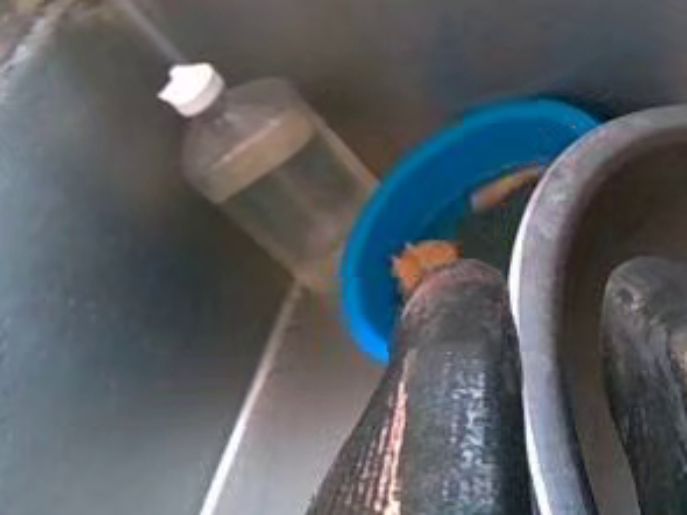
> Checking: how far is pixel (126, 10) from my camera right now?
54.0 centimeters
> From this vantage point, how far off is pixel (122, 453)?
51.0 centimeters
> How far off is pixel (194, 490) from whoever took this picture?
54.3 centimeters
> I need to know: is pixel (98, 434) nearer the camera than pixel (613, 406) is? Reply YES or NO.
NO
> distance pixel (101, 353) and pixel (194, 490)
9.9 centimeters
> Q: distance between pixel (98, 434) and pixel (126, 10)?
23.3 centimeters
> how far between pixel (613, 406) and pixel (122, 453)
45.2 centimeters
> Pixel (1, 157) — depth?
48.2 centimeters
